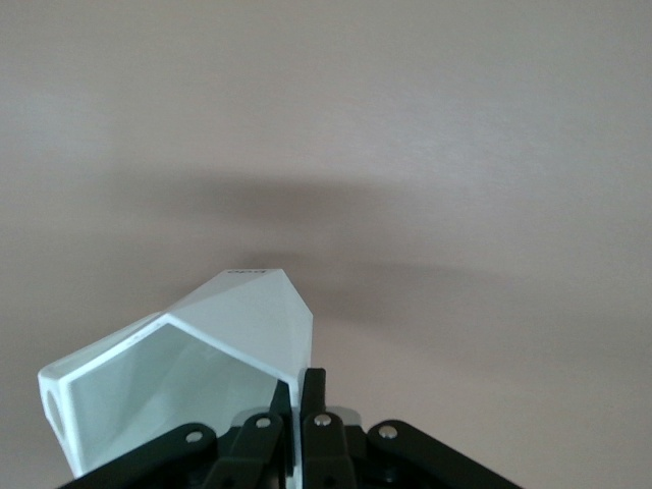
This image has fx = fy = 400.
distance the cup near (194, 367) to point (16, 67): 11 inches
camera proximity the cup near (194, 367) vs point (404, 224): The cup near (194, 367)
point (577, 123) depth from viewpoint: 11 inches
